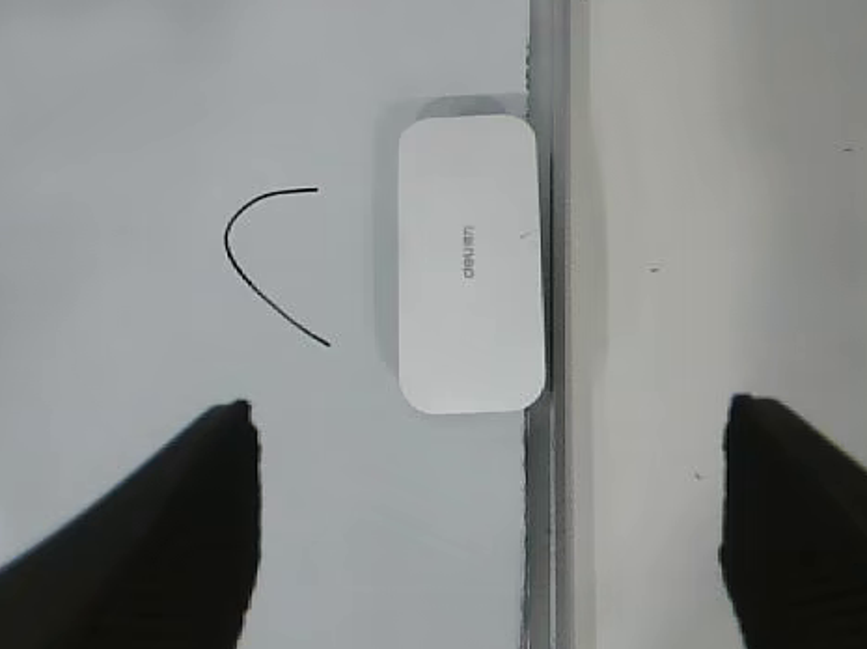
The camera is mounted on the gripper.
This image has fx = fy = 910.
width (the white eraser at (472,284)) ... 0.063 m
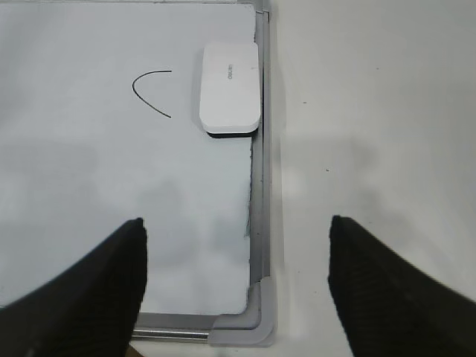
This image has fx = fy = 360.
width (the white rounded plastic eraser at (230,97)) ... 0.063 m
